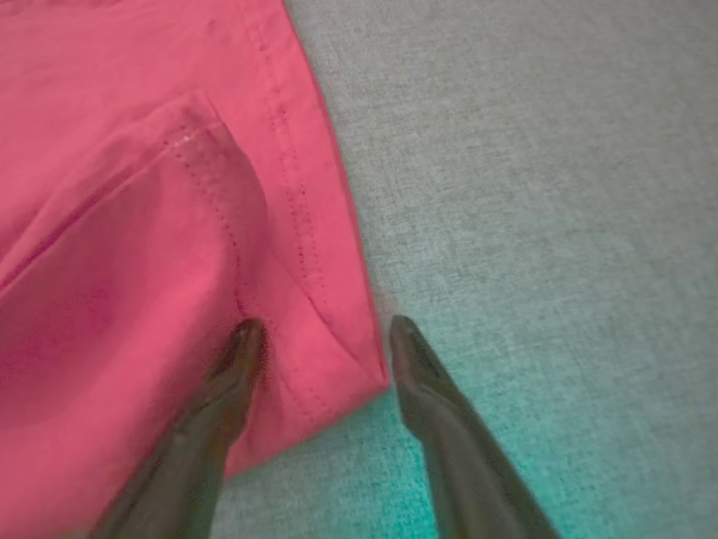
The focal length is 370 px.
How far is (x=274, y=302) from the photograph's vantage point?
0.099 meters

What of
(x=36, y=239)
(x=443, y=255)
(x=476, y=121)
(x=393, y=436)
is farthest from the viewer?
(x=476, y=121)

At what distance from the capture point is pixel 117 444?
7.5 cm

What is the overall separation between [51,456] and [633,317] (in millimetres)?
157

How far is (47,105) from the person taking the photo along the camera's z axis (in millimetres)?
127

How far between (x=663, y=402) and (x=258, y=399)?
0.357ft

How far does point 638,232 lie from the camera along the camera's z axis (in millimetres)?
122

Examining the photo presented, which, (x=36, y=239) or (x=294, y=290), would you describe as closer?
(x=36, y=239)

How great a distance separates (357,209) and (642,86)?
120mm

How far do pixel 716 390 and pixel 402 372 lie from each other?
91 millimetres

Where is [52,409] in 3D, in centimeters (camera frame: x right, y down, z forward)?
(-7.5, 3.4, 7.9)

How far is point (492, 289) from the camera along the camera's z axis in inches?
4.37

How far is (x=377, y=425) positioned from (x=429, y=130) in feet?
0.321

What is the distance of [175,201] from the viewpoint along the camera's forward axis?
0.086 metres

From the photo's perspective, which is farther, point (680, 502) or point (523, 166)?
point (523, 166)

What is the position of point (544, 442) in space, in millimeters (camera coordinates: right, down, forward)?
(48, 45, 97)

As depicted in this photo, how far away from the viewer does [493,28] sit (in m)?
0.158

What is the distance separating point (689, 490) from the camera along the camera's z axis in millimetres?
96

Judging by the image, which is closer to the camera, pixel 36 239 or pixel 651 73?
pixel 36 239

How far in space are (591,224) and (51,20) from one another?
224 millimetres

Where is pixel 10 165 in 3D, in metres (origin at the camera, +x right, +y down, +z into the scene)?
(-0.119, -0.036, 0.114)

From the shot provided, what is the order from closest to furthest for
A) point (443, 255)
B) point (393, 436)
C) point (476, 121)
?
point (393, 436), point (443, 255), point (476, 121)

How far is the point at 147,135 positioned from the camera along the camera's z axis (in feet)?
0.272
